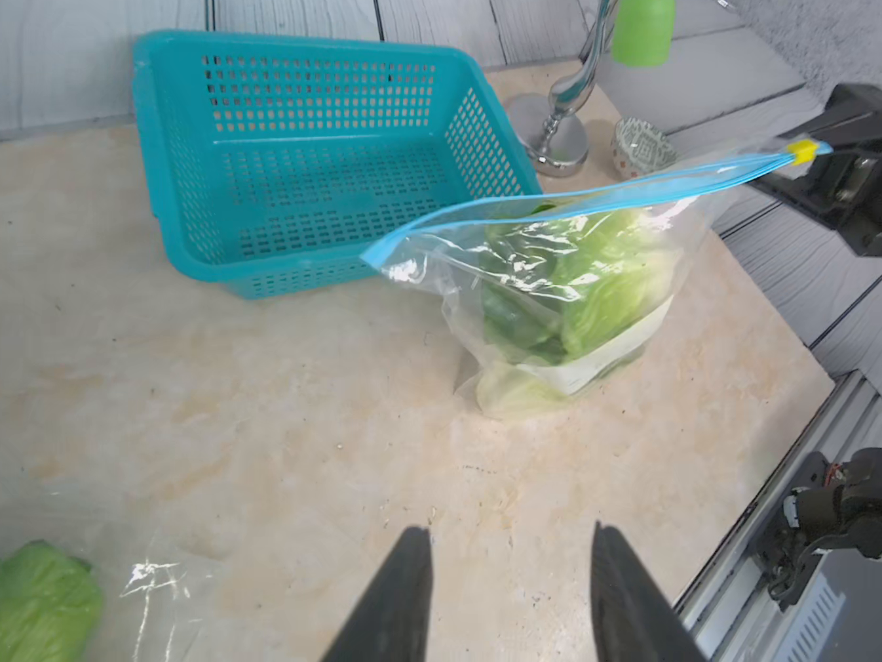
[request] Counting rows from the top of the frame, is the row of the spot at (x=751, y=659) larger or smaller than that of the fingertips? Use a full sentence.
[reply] The row number is larger for the spot at (x=751, y=659).
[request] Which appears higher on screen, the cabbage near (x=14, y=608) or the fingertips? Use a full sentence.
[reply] The fingertips are higher in the image.
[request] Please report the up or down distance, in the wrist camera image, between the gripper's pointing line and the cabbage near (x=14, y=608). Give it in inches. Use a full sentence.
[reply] The TCP, moving up or down in the tool frame to center on the cabbage near (x=14, y=608), needs to go 6.5 inches down.
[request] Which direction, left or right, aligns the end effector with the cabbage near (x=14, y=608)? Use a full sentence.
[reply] Relative to the end effector, the cabbage near (x=14, y=608) falls on the left.
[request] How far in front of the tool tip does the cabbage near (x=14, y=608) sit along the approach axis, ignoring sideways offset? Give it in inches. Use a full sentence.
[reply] Moving straight along its axis, the tool tip reaches the level of the cabbage near (x=14, y=608) after 3.2 inches.
